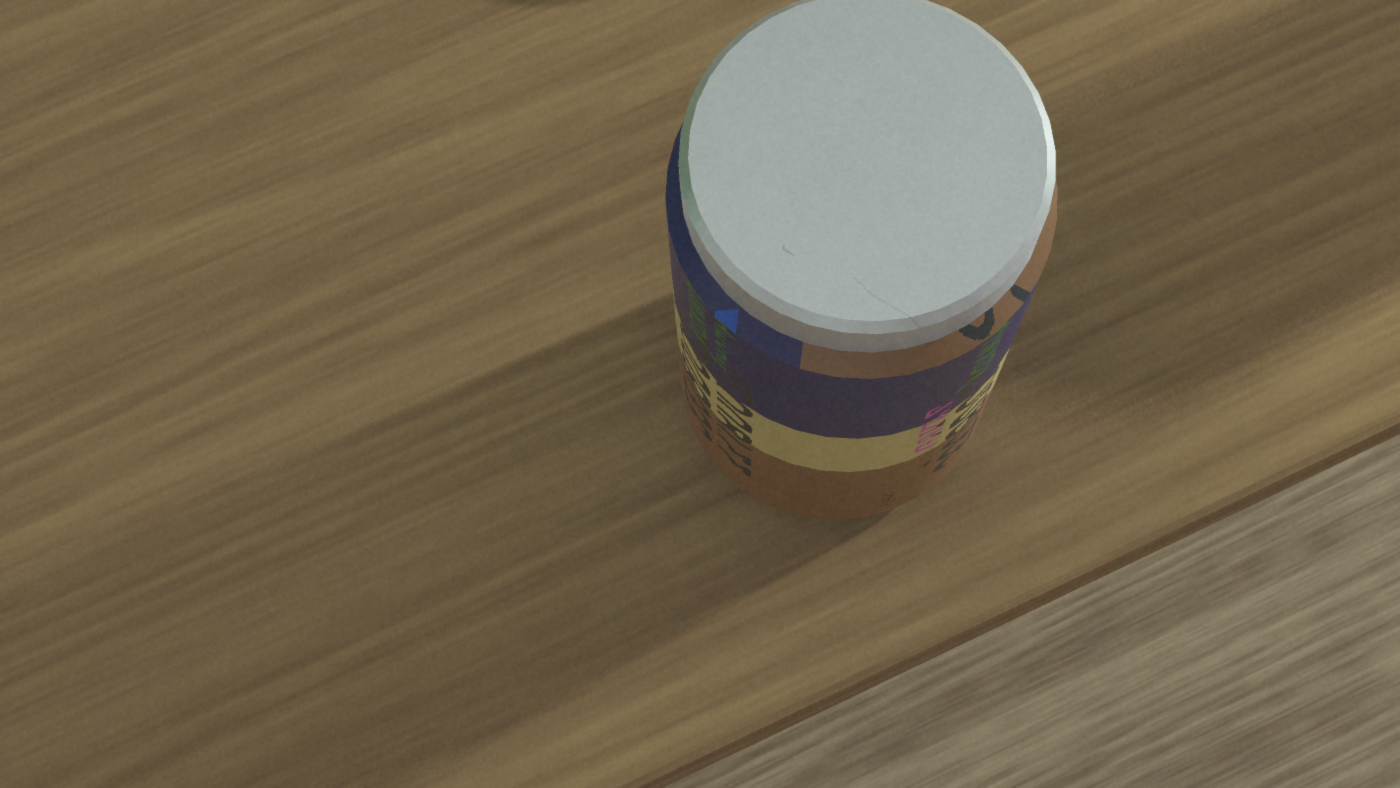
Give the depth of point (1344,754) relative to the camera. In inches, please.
53.5
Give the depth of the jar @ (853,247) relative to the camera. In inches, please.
14.7
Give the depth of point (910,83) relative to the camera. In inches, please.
15.2
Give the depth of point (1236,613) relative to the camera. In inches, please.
54.8
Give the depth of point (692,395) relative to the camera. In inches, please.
18.7
